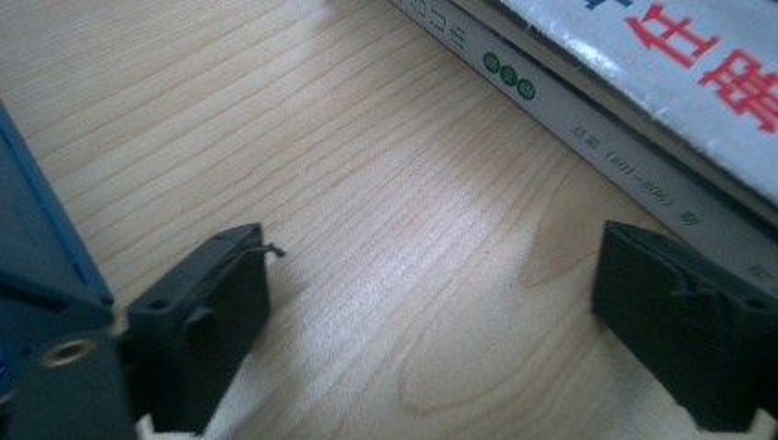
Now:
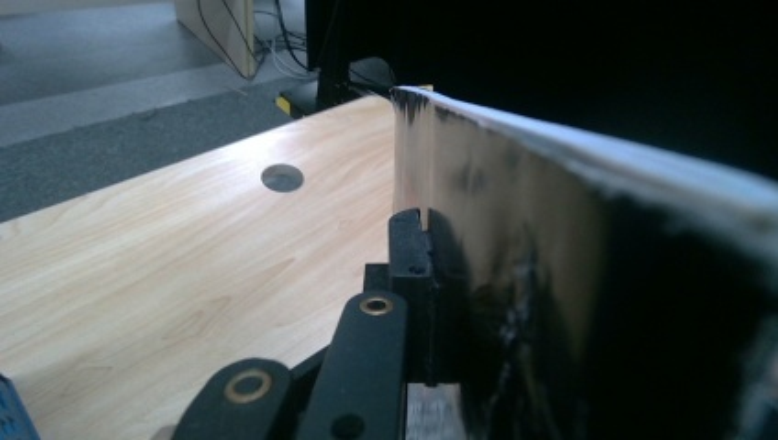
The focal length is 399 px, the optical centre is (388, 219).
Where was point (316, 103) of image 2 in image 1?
out of view
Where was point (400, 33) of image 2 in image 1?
out of view
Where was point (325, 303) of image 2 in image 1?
out of view
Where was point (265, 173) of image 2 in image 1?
out of view
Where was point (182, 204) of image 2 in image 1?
out of view
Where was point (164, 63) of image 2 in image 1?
out of view
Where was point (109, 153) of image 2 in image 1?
out of view
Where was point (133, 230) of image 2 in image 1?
out of view
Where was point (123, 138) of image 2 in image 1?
out of view
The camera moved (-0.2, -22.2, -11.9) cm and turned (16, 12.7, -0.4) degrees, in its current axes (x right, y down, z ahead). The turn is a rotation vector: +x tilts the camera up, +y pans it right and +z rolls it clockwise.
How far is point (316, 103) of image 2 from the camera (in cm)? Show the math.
In image 1: out of view, so can't triangulate
Estimated depth ≈ 162.5 cm
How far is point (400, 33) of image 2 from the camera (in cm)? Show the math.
In image 1: out of view, so can't triangulate
Estimated depth ≈ 155.9 cm
